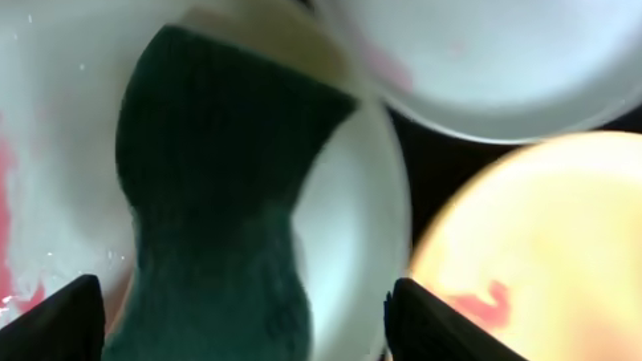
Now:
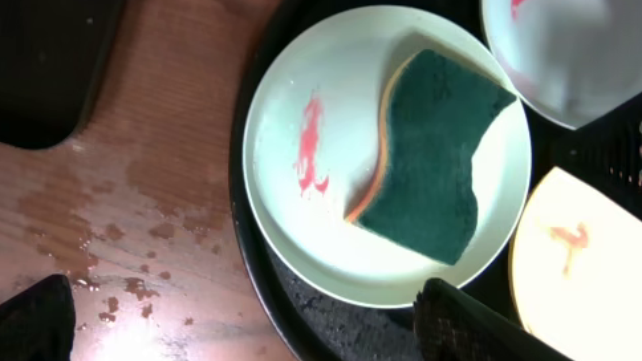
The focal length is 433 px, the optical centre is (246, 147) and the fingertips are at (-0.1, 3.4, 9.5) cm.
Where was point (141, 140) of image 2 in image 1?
out of view
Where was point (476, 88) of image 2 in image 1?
[280, 92]
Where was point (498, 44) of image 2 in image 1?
[327, 3]
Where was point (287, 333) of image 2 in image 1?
out of view
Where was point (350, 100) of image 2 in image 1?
[76, 136]
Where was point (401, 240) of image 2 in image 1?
out of view
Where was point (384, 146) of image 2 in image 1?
[133, 225]
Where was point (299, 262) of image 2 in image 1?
out of view
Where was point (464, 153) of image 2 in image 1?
[274, 214]
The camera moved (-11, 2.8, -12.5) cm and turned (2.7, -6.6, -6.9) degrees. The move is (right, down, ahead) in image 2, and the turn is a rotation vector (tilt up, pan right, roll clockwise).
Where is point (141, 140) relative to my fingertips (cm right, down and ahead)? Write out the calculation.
Same point in image 1: out of view, so can't triangulate
Estimated depth ≈ 27.3 cm
Right of the camera = (x - centre x) × depth / focal length = (141 - 246) × 27.3 / 433 = -6.6 cm
Down from the camera = (y - centre y) × depth / focal length = (140 - 147) × 27.3 / 433 = -0.4 cm
From the fingertips = (right, down, depth) - fingertips = (-6.6, -0.4, 27.3) - (-0.1, 3.4, 9.5) = (-6.5, -3.8, 17.8) cm
Between the fingers? no
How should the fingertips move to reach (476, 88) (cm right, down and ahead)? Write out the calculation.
Same point in image 1: (280, 92)
Lens distortion: small
Corrected for the turn = (280, 92) rotated by (-2.7, 6.6, 6.9) degrees = (336, 119)
Disparity in x = 336 - 476 = -140 px
Pixels from centre = 336 - 246 = 90 px
Depth = (focal length × move right - pixels from centre × move ahead) / disparity = (433 × (-11) - 90 × (-12.5)) / (-140) = (-4763 - (-1125)) / (-140) = -3638 / (-140) = 26.0 cm
Right of the camera ≈ 14.0 cm
Down from the camera ≈ -3.6 cm
From the fingertips = (right, down, depth) - fingertips = (14.0, -3.6, 26.0) - (-0.1, 3.4, 9.5) = (14.1, -7.0, 16.5) cm
Between the fingers? no
